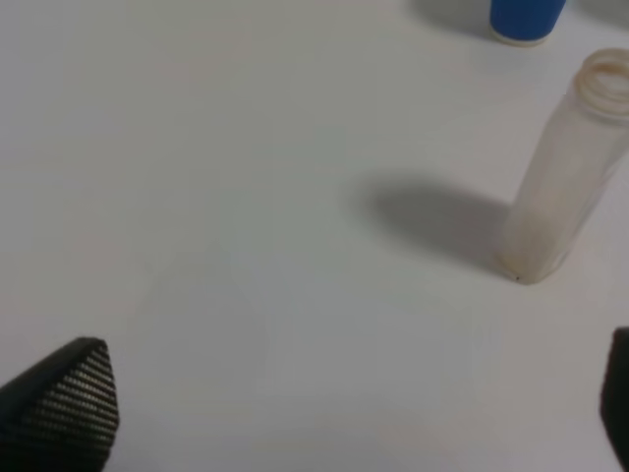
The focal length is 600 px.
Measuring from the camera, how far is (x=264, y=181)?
1.450 feet

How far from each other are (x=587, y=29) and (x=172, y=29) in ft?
1.26

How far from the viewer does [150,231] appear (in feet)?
1.36

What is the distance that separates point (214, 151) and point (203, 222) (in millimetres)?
72

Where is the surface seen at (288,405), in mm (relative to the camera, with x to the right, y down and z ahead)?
(-14, 96, 332)

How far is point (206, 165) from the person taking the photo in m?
0.45

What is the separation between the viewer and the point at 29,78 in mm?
530

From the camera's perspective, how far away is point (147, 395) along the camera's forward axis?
0.34 metres

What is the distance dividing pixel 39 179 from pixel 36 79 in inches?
5.05

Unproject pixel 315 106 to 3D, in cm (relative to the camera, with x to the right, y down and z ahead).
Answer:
(0.2, -10.4, 49.3)

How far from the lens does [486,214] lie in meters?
0.42

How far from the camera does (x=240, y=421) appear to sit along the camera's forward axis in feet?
1.07

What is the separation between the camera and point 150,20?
0.58 meters

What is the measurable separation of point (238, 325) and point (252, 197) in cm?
10.7

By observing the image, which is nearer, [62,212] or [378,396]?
[378,396]

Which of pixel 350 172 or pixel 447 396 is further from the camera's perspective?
pixel 350 172

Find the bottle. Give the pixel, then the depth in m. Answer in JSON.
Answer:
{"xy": [565, 188], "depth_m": 0.316}
